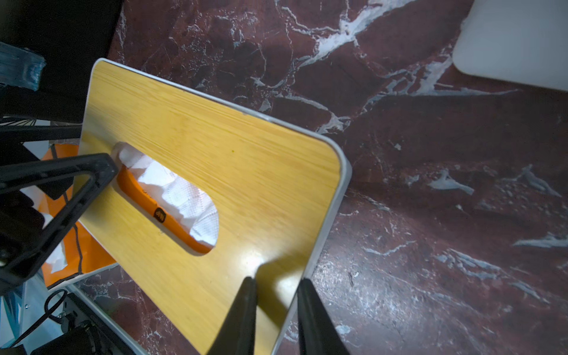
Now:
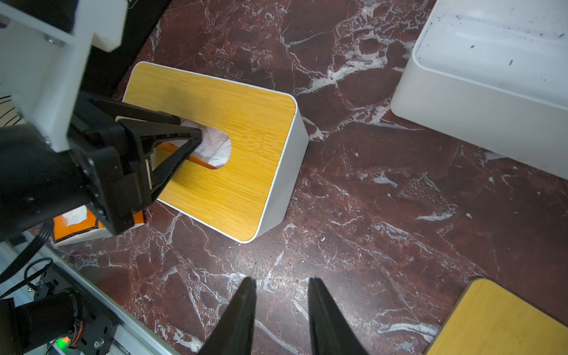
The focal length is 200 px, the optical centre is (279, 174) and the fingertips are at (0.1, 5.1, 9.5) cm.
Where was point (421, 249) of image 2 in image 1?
[527, 295]
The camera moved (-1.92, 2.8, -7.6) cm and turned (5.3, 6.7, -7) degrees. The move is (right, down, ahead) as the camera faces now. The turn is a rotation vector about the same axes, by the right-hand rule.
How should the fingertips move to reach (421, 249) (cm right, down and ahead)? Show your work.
Same point in image 1: (527, 295)
Lens distortion: small
Corrected for the turn = (527, 295) rotated by (-5.3, -6.7, 7) degrees = (472, 332)
Disparity in y = 332 − 249 = 83 px
Pixels from centre = 332 − 174 = 158 px
Depth = (focal length × move down − pixels from centre × move ahead) / disparity = (200 × 2.8 − 158 × (-7.6)) / 83 = (560 − (-1200.8)) / 83 = 1760.8 / 83 = 21.2 cm
Right of the camera ≈ 15.2 cm
Down from the camera ≈ 7.5 cm
Offset = (right, down, depth) − fingertips = (15.2, 7.5, 21.2) − (0.1, 5.1, 9.5) = (15.1, 2.4, 11.7) cm
Would the fingertips close on that exact spot? no
